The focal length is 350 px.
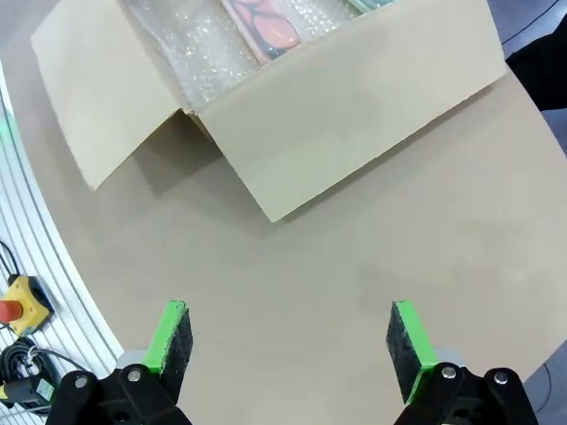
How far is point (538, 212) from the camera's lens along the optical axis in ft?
1.171

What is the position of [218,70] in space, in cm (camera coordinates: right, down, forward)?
(-7.5, -16.4, 37.8)

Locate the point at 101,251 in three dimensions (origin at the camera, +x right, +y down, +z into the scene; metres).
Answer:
(-0.213, 0.044, 0.373)

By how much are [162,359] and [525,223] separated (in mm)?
421

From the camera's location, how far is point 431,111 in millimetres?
337

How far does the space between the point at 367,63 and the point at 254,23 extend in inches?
6.60

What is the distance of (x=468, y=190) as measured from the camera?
36.3 centimetres

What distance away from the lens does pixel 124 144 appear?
0.287 m

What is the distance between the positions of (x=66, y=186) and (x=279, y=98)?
0.945 feet

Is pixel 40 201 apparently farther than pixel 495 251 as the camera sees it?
Yes

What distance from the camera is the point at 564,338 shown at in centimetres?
34.1

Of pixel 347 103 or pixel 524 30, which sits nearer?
pixel 347 103

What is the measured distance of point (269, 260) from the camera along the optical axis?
366 millimetres

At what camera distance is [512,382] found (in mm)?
81

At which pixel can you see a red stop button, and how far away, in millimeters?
(17, 306), 446 millimeters

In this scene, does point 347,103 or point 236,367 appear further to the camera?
point 236,367

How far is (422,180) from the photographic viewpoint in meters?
0.366

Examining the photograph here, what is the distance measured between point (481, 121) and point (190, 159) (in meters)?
0.345
